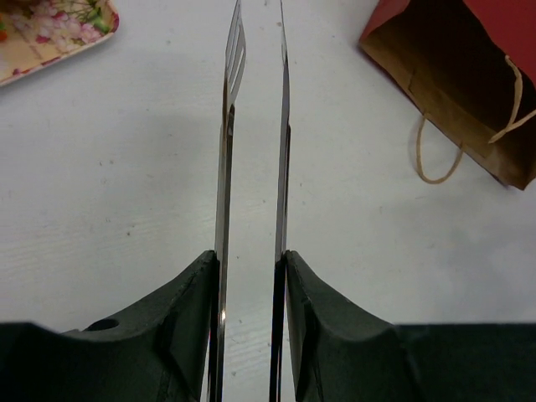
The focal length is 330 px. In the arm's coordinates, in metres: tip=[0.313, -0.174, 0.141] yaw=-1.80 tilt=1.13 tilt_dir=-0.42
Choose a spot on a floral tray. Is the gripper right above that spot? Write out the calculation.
Floral tray: at (47, 33)
Where the gripper would land: (199, 271)
Offset right in the picture ≈ -0.131 m
Offset up in the picture ≈ 0.179 m
Picture right, in the arm's axes = (cos(yaw), sin(yaw)) = (cos(-1.80), sin(-1.80)) = (-0.227, -0.974)
Picture up, in the arm's axes = (-sin(yaw), cos(yaw)) = (0.974, -0.227)
Move = offset right · picture right + offset up · picture up = -0.131 · (-0.227, -0.974) + 0.179 · (0.974, -0.227) = (0.204, 0.087) m
New position = tip + move = (0.313, -0.174) + (0.204, 0.087) = (0.517, -0.087) m
Length of the move = √(0.204² + 0.087²) = 0.222 m
Lined up (within 0.02 m)? 0.222 ≥ 0.02, so no
